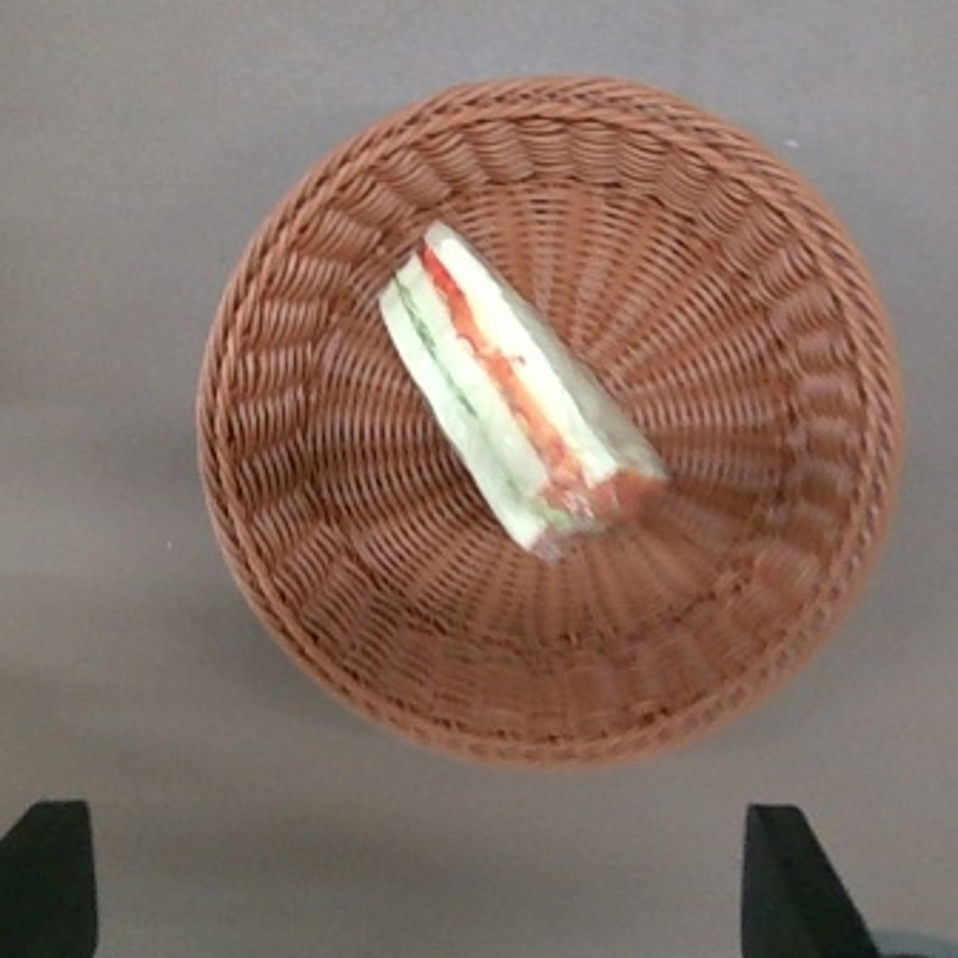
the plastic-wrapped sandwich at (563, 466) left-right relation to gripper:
right
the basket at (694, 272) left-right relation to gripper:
right
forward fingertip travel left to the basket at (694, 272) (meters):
0.339
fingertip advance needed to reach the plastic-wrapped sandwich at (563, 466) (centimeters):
23.4
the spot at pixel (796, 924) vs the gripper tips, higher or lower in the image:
lower
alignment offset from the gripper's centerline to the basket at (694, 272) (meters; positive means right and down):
0.095, -0.082
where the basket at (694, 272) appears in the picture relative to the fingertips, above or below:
above
